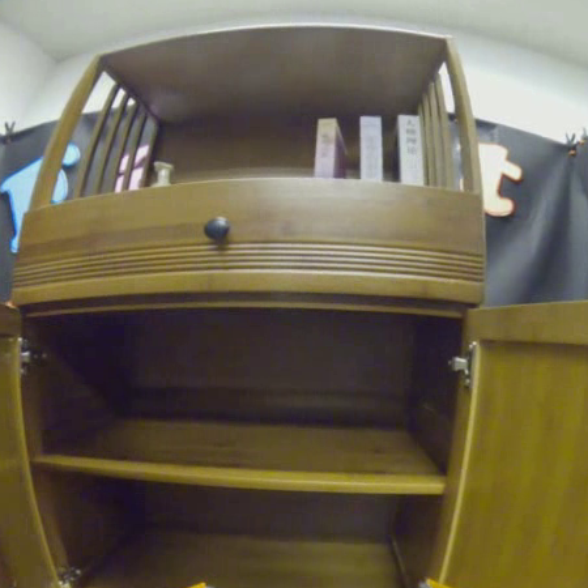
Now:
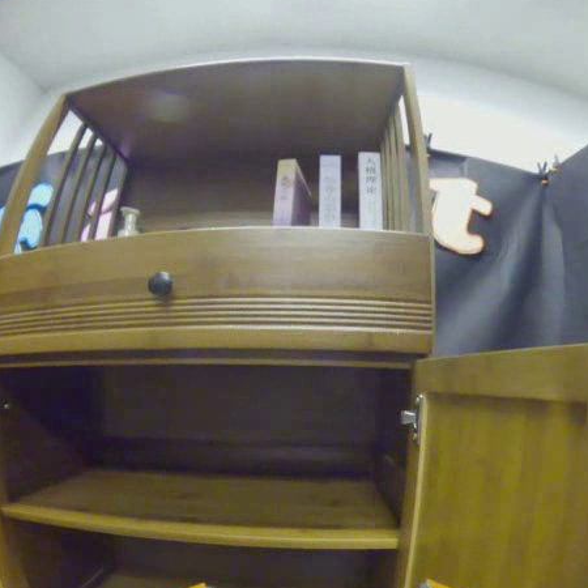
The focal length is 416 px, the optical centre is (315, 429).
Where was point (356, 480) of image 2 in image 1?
[393, 429]
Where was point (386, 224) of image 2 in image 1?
[427, 181]
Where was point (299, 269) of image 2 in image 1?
[354, 218]
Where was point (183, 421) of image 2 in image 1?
[219, 372]
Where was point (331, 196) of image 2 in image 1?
[372, 154]
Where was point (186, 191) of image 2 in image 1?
[221, 148]
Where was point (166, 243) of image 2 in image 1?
[216, 191]
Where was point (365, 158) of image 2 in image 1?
[404, 120]
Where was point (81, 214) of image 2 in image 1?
[113, 171]
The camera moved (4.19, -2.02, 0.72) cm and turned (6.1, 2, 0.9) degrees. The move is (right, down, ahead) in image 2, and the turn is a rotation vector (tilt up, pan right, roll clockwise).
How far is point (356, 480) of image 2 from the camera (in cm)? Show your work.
In image 1: (393, 429)
Lens distortion: too large to triangulate
Estimated depth ≈ 74.7 cm
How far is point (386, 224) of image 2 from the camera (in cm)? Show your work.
In image 1: (427, 181)
Lens distortion: too large to triangulate
Estimated depth ≈ 62.0 cm
